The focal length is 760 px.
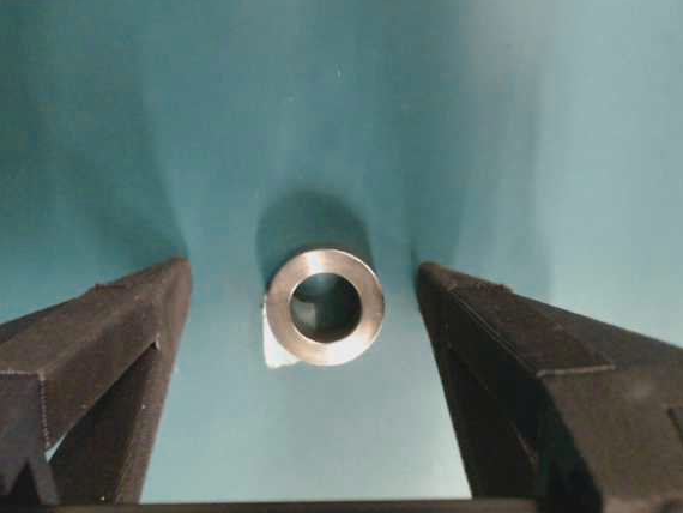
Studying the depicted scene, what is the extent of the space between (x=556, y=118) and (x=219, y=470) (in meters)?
0.100

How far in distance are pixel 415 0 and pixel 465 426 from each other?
0.080m

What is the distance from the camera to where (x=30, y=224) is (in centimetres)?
14.7

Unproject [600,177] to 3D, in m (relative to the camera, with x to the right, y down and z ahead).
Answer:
(0.052, -0.016, 0.153)

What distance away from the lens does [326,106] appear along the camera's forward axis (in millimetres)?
146

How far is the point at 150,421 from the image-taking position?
0.141 m

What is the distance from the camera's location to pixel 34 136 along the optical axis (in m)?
0.143

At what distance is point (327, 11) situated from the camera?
14.2 centimetres

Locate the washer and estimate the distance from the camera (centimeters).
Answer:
[322, 307], 15.5 centimeters

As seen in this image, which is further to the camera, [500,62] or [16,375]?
[500,62]

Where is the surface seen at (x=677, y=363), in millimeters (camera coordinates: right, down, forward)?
(43, 14, 99)

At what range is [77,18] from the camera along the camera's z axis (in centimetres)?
13.9

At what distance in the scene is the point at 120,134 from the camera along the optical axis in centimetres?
14.4

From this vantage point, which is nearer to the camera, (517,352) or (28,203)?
(517,352)

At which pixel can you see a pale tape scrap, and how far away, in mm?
[274,348], 157 mm

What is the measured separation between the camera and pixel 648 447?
0.086 meters

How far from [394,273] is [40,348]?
0.075m

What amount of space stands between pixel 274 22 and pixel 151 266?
0.175 feet
